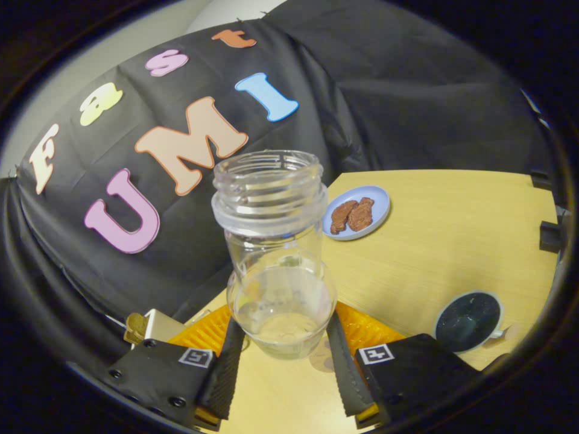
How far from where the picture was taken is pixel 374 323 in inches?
3.71

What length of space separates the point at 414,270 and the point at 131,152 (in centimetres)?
85.4

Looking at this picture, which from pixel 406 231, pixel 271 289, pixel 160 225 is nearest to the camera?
pixel 271 289

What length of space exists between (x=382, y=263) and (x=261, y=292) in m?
0.301

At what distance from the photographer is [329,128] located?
2.614ft

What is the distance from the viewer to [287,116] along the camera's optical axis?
711mm

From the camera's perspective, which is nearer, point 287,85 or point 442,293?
point 442,293

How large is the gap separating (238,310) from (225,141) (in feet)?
2.180

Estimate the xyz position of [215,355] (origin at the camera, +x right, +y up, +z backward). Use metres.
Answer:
(-0.034, -0.072, -0.064)

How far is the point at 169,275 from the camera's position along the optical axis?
1.887 ft

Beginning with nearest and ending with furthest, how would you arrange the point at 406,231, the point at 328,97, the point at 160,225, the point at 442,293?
the point at 442,293, the point at 406,231, the point at 160,225, the point at 328,97

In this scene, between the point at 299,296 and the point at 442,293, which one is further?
the point at 442,293

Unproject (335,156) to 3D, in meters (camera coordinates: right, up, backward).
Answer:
(0.200, 0.308, -0.820)

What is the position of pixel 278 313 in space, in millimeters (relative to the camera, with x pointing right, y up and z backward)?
(-6, -57, -91)

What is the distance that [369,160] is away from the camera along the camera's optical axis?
0.893 metres

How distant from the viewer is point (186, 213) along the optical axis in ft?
1.932

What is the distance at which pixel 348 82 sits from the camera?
2.330ft

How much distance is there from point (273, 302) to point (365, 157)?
0.948 metres

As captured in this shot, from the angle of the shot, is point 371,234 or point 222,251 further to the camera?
point 222,251

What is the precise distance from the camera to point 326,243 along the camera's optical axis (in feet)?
1.483

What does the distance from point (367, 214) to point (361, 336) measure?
393mm

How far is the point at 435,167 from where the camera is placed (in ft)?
2.371

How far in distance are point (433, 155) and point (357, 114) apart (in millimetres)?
436
